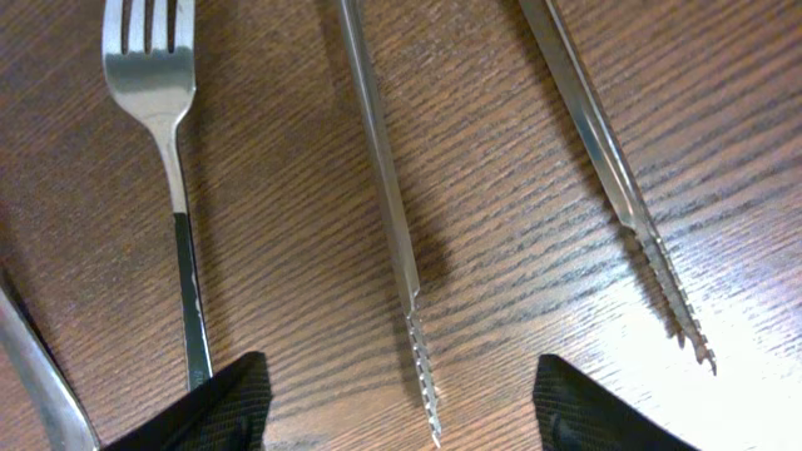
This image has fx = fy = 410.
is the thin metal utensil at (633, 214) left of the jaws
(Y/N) N.
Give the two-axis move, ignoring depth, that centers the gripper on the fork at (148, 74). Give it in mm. 68 left, then 63 up
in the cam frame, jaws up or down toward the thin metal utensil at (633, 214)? up
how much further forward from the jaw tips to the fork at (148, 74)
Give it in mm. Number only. 45
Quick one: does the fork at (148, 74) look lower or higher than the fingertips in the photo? Higher.
